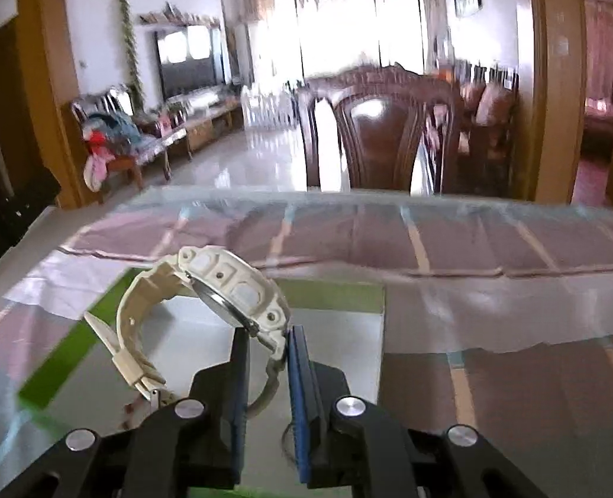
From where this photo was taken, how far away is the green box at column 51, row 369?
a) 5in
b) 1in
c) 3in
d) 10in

d

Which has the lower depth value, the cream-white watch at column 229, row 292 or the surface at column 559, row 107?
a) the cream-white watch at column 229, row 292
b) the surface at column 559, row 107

a

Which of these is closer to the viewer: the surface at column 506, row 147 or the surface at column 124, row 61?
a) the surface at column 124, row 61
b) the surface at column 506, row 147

b

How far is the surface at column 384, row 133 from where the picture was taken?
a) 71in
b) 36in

b

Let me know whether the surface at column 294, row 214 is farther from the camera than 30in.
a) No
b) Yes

a

